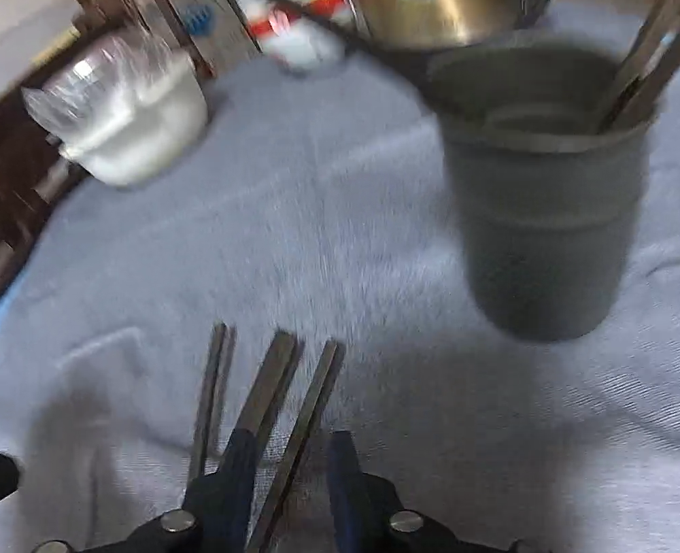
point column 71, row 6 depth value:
160.0cm
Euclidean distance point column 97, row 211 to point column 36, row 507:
33.8cm
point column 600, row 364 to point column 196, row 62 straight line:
152.7cm
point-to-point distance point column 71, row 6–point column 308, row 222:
246.1cm
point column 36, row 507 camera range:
18.6cm
